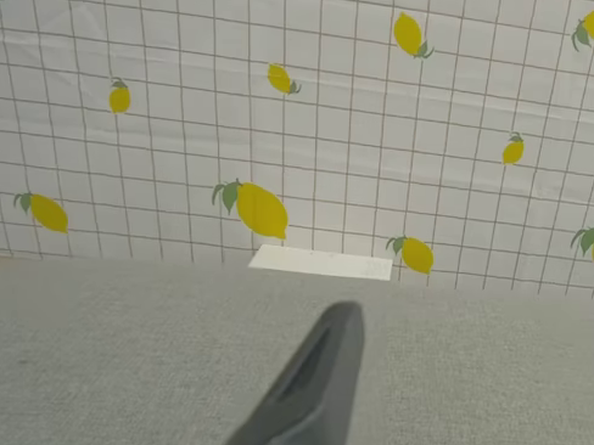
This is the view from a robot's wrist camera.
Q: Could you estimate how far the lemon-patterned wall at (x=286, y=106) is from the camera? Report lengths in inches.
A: Roughly 37.2 inches.
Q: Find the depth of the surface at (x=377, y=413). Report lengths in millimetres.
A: Around 319 millimetres.
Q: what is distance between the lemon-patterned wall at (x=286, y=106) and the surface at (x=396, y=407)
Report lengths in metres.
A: My estimate is 0.682 metres.
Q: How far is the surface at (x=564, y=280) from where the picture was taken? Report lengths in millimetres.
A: That's 954 millimetres.
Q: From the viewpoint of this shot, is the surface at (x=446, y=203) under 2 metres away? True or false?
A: true
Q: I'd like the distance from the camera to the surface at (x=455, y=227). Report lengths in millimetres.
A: It's roughly 961 millimetres from the lens.
